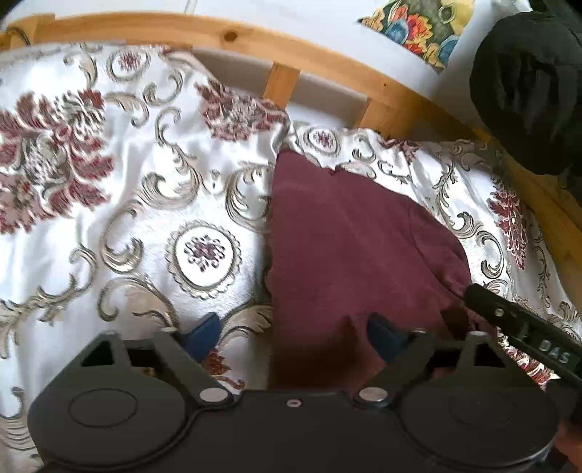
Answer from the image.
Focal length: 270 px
1. Any bedspread in view?
yes
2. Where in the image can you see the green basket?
I can't tell, because I don't see any green basket.
